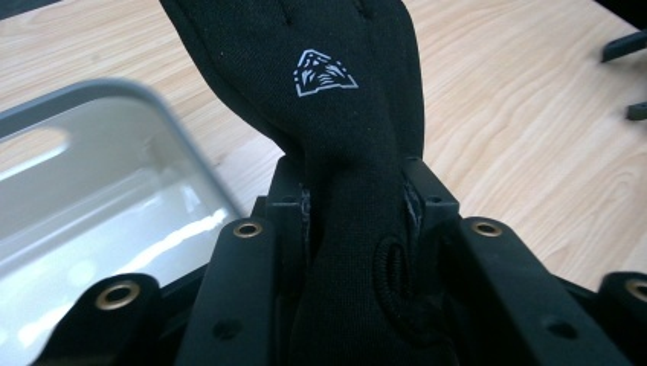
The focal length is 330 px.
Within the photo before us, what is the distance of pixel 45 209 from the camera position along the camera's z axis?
0.227 m

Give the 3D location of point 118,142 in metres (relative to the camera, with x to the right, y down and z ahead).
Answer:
(-0.154, -0.031, 0.247)

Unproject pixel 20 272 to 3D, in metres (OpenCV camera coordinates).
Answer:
(-0.197, 0.058, 0.214)

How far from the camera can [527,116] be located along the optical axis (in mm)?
332

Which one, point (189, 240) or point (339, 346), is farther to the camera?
point (189, 240)

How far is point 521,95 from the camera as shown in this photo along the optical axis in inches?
13.58

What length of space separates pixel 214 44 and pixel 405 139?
66 mm

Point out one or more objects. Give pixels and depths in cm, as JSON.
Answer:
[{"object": "small white logo", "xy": [324, 73], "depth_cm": 9.7}, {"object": "glove", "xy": [351, 138], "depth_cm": 9.1}]

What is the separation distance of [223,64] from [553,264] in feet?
0.950

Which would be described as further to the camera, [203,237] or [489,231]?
[203,237]

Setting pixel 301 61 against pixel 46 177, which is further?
pixel 46 177

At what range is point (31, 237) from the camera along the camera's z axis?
223 millimetres

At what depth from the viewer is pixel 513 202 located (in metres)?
0.285

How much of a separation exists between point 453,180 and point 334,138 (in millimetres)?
226

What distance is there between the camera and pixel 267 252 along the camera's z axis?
68 mm

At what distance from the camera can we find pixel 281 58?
0.317 feet

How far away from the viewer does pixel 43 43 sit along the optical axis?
0.294m

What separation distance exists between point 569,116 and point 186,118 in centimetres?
37.5
